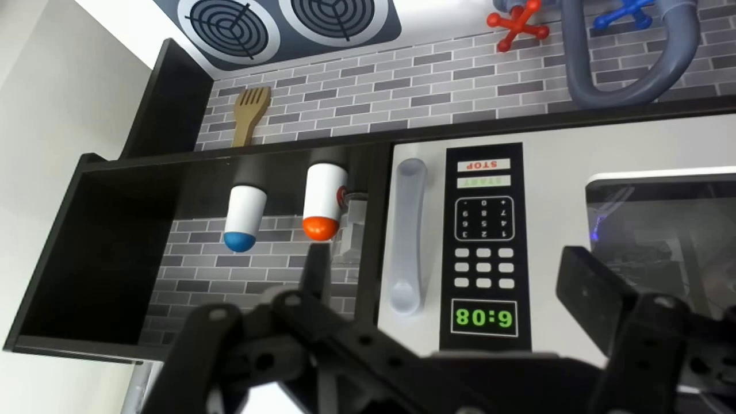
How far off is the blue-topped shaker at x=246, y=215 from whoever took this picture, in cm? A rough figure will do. around 38 centimetres
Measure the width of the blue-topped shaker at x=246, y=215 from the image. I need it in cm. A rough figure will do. around 3 centimetres
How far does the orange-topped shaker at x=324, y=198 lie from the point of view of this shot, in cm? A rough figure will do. around 32 centimetres
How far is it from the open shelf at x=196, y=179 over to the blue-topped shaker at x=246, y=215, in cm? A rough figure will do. around 6 centimetres
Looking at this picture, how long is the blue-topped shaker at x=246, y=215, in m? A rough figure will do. around 0.06 metres
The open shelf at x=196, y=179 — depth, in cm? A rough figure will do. around 39 centimetres
